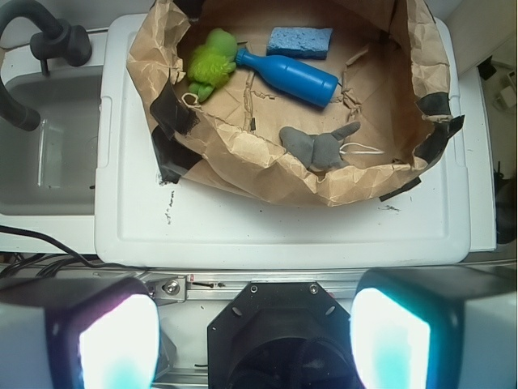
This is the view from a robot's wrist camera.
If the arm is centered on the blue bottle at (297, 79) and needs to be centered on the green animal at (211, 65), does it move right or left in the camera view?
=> left
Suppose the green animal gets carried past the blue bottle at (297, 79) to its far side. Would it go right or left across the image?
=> right
